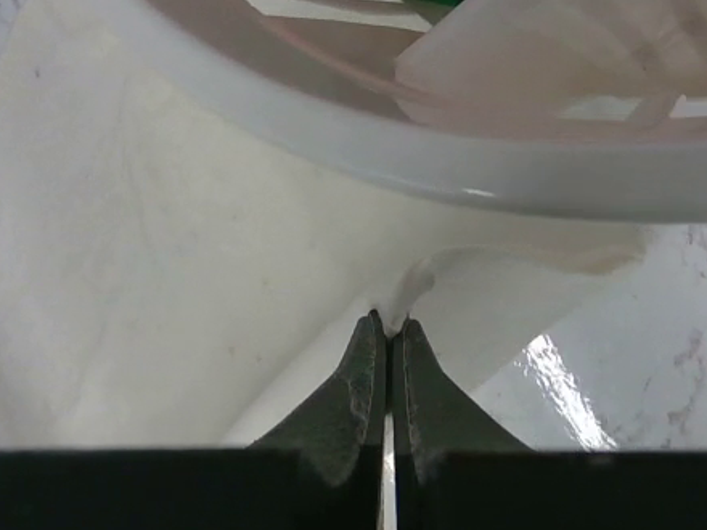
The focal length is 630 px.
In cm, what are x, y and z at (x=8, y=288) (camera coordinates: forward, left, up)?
(47.3, 24.9, -1.6)

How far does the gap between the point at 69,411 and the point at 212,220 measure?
0.209 meters

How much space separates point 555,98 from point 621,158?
0.258 ft

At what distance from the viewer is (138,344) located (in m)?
0.407

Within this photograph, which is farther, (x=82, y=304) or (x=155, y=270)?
(x=82, y=304)

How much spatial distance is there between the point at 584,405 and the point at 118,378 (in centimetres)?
30.0

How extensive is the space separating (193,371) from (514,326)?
0.206 meters

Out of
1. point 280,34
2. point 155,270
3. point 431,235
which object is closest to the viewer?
point 280,34

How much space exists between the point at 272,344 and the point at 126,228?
12.3 centimetres

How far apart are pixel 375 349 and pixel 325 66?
0.054 m

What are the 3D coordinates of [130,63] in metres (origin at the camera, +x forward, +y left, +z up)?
(0.363, 0.126, 0.115)

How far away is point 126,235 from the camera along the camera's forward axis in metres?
0.393

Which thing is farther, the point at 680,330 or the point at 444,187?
the point at 680,330

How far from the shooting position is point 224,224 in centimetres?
34.8

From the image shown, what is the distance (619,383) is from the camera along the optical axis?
0.823 feet

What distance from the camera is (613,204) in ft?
0.275

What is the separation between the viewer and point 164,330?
39.1cm

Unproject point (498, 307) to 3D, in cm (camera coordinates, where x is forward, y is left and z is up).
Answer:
(26.8, -6.3, -1.8)

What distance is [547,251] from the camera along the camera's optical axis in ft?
0.834

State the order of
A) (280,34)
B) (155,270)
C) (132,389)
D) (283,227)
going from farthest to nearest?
(132,389) → (155,270) → (283,227) → (280,34)

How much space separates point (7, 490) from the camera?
3.5cm

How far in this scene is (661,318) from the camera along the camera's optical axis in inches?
9.33

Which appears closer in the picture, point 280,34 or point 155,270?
point 280,34
